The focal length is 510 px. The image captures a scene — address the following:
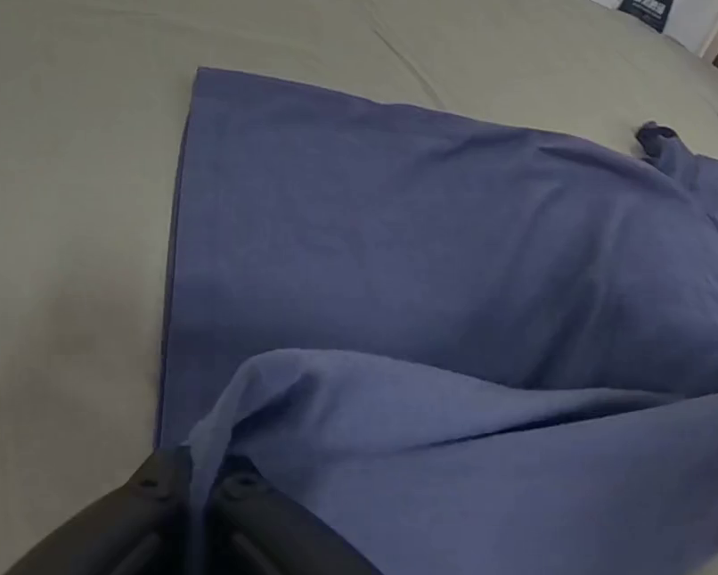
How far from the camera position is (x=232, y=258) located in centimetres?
24.2

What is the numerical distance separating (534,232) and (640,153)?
0.893ft

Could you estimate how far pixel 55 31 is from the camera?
11.72 inches

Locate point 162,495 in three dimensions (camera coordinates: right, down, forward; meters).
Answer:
(-0.034, 0.040, 0.085)

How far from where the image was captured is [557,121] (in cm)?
46.1

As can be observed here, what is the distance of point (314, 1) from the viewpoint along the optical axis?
1.468 ft

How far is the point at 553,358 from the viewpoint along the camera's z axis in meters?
0.282

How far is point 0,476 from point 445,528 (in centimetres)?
18.1

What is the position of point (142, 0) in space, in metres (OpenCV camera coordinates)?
(-0.173, -0.249, 0.358)

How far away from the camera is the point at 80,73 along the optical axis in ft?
0.921

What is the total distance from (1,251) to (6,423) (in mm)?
87

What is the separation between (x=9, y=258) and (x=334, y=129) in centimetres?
21.6

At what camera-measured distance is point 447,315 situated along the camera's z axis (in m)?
0.272

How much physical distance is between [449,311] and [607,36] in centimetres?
76.6

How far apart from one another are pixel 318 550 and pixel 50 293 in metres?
0.183

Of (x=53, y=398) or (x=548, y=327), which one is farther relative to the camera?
(x=548, y=327)

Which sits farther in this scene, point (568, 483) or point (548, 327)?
point (548, 327)

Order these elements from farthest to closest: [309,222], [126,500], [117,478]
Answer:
[309,222] → [117,478] → [126,500]

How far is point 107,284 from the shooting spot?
210 millimetres

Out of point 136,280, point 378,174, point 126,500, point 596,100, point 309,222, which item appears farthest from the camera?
point 596,100

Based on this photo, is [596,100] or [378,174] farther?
[596,100]

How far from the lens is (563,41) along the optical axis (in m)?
0.637

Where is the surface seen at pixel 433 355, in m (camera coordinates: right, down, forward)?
(0.038, 0.034, 0.255)
